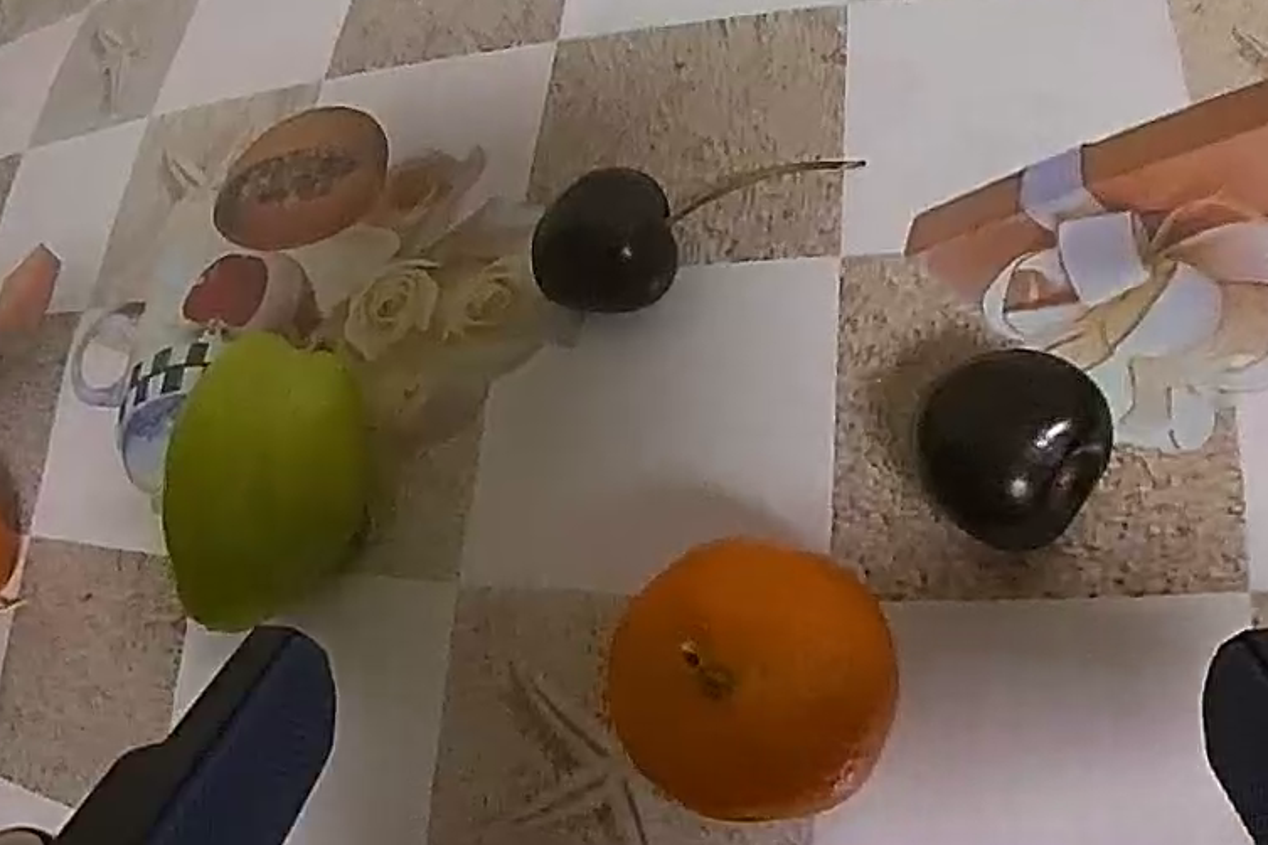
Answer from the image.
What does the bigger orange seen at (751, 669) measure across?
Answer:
Around 1.5in across.
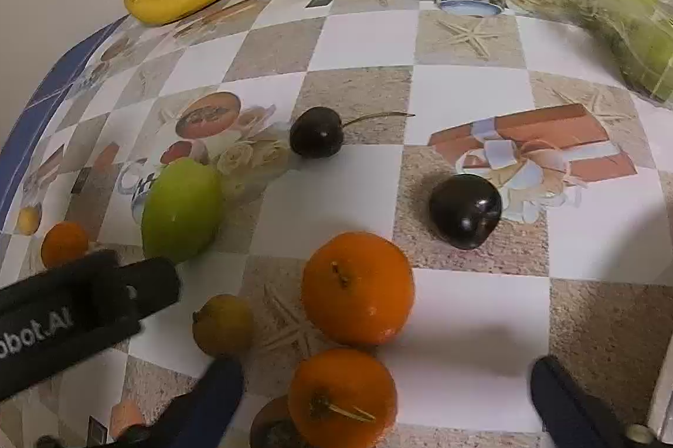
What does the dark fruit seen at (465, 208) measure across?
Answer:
Around 1.1in across.
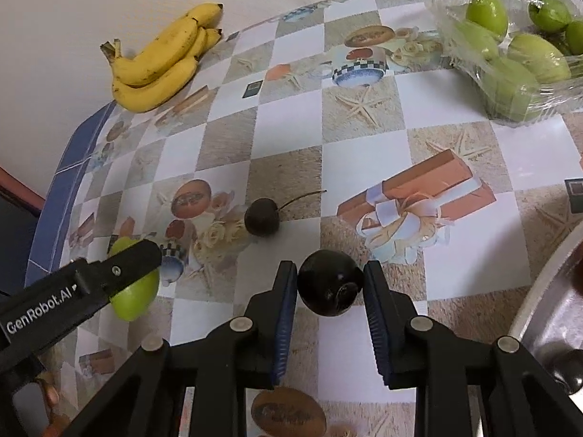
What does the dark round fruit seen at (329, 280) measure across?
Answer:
Around 1.1in across.
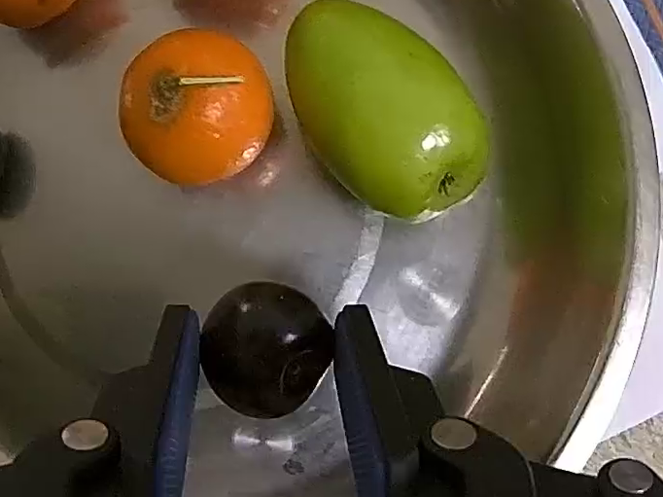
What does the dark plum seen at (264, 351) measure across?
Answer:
Around 1.0in across.
